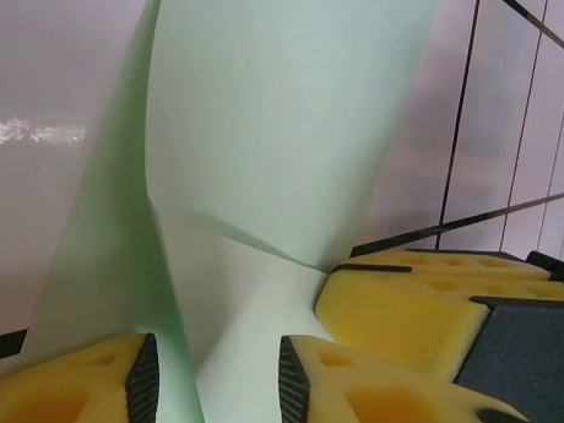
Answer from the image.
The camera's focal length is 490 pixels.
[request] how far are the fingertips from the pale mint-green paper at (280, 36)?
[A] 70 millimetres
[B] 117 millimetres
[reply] A
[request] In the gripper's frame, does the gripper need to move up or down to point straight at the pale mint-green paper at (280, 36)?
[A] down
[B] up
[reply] B
